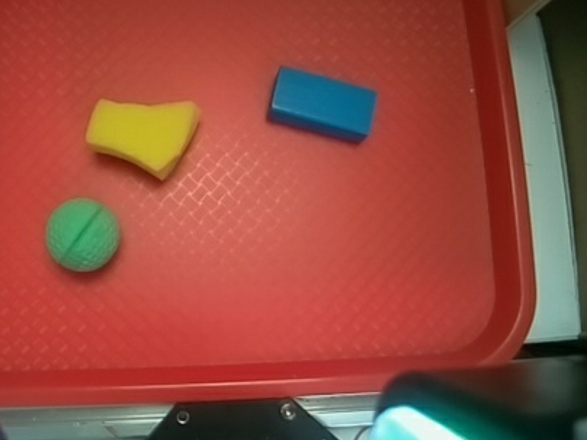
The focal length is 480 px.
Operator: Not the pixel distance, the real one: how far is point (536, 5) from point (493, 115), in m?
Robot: Around 0.069 metres.
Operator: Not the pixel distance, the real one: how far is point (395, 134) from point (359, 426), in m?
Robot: Around 0.177 metres.
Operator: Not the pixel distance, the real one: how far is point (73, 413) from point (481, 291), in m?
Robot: Around 0.254 metres.
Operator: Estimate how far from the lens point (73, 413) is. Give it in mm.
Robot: Around 245 millimetres.
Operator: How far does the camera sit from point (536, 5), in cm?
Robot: Around 31.1 centimetres.
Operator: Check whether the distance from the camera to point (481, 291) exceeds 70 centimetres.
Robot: No.
